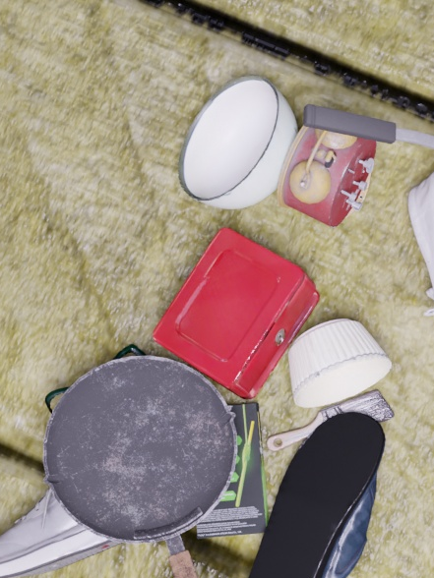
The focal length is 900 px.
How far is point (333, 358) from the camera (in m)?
0.972
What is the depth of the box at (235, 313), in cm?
100.8
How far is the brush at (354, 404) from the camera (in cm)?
104.3
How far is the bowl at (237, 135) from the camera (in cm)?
101.6
